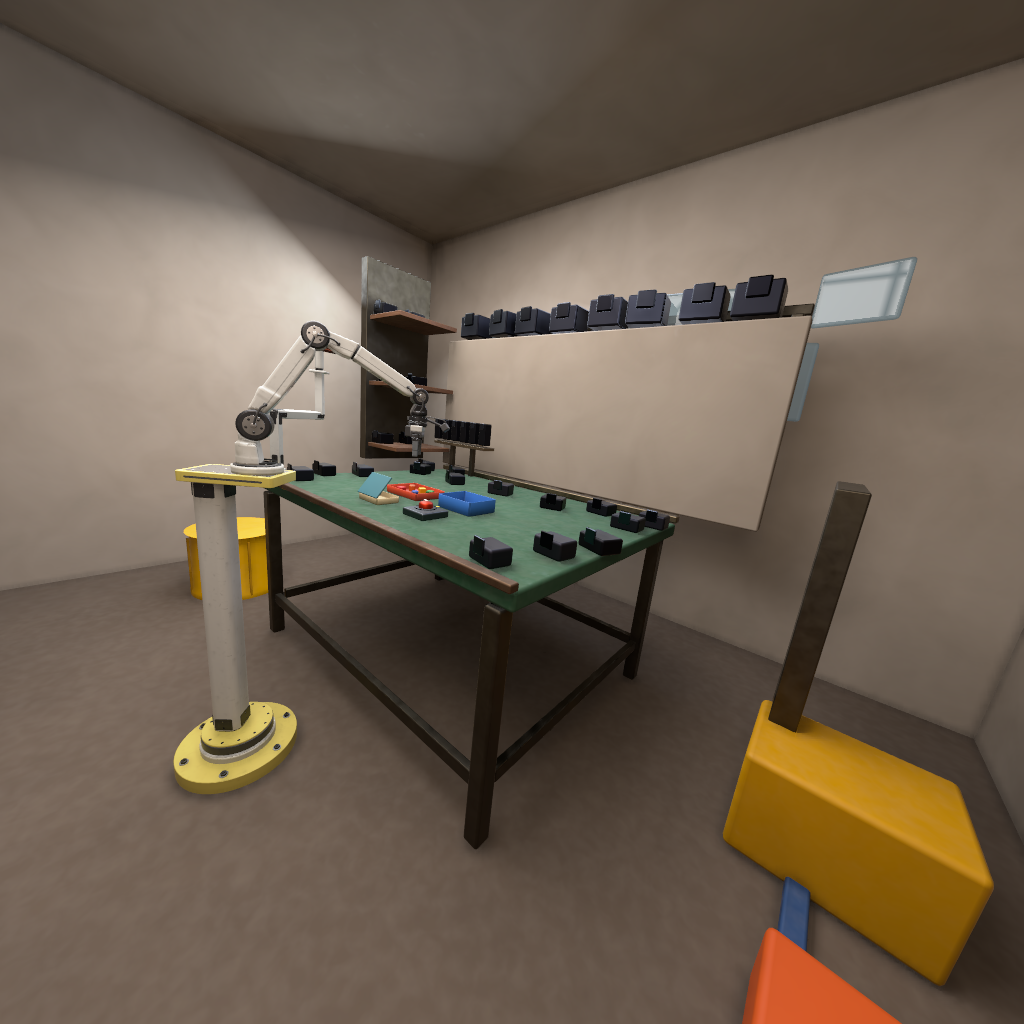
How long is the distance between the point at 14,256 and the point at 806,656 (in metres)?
4.048

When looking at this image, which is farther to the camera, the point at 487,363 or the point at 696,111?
the point at 487,363

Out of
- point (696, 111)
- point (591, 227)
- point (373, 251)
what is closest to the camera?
point (696, 111)

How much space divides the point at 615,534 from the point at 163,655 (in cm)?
217.5

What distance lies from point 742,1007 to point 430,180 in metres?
4.122

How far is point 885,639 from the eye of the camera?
6.562 feet

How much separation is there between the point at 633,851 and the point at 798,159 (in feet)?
10.462

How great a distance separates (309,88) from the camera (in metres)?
2.055

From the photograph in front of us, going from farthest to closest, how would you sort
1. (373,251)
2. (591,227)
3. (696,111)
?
(373,251), (591,227), (696,111)

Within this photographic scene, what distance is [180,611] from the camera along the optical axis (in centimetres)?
221.5

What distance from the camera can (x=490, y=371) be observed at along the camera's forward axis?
2782mm

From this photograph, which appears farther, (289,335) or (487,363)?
(289,335)

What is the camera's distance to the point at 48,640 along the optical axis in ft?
6.111

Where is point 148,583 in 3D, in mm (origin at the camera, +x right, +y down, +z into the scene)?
(-2340, 460, 2489)

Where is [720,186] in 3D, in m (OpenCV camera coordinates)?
(1.206, -1.883, 2.237)

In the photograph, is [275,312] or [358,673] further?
[275,312]

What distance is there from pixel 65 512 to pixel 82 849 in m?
2.232

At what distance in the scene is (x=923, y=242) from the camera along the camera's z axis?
5.788ft

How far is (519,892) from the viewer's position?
1.057 meters

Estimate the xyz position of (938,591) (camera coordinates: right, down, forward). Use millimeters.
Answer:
(2050, 382, 1858)

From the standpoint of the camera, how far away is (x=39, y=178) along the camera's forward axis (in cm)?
203.1

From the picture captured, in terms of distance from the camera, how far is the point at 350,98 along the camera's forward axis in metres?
2.093

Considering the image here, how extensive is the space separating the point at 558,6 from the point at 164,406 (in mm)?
3022
